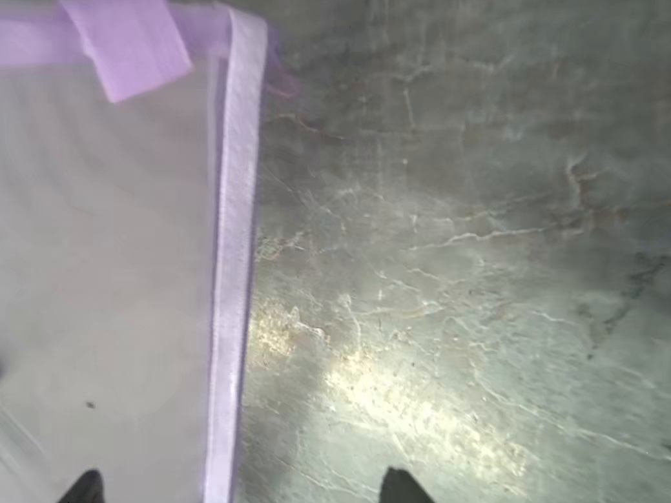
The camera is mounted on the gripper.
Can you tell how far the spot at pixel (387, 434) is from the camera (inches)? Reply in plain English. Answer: The spot at pixel (387, 434) appears at a camera distance of 7.2 inches.
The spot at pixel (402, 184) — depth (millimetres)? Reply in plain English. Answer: Seen from the camera, the spot at pixel (402, 184) lies at a depth of 169 millimetres.
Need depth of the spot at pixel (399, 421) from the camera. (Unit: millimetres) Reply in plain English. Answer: The camera is separated from the spot at pixel (399, 421) by 180 millimetres.
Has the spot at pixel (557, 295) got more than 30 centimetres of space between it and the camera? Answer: no
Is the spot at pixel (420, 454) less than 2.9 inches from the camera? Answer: no
